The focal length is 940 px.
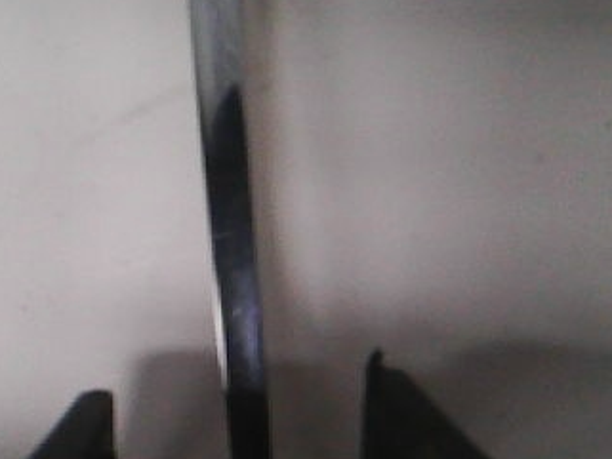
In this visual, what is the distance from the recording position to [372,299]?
128 millimetres

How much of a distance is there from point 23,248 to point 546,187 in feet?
0.237

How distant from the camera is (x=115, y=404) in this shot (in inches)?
5.11

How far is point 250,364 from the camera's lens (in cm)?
12.9

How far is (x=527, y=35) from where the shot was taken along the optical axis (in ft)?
0.417

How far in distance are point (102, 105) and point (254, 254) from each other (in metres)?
0.030

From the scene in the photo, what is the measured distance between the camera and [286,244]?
12.9cm

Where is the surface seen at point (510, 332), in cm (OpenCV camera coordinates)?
(2.7, 1.3, 12.7)

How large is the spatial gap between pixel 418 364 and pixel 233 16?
5.4 cm

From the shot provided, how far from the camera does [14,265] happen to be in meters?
0.131

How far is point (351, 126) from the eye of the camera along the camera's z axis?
0.422 feet

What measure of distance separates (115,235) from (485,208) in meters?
0.051

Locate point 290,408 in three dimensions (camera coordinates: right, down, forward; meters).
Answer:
(-0.002, 0.024, 0.129)

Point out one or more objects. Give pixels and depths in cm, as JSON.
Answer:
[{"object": "handle", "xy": [218, 103], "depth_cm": 12.9}]

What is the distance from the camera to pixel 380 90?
128 millimetres
